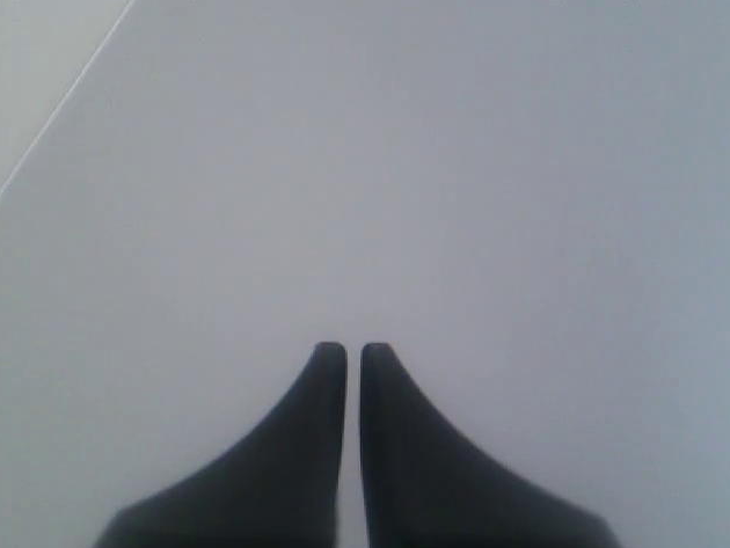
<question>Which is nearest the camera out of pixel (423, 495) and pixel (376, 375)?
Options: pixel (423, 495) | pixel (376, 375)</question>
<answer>pixel (423, 495)</answer>
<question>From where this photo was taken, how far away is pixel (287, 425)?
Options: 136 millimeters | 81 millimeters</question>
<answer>81 millimeters</answer>
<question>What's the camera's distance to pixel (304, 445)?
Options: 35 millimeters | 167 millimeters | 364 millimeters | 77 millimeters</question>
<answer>77 millimeters</answer>
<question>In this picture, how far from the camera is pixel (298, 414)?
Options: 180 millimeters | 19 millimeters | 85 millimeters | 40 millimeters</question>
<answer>85 millimeters</answer>
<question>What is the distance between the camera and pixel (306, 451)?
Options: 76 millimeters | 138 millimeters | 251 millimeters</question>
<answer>76 millimeters</answer>
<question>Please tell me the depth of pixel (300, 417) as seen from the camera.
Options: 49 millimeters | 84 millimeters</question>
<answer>84 millimeters</answer>
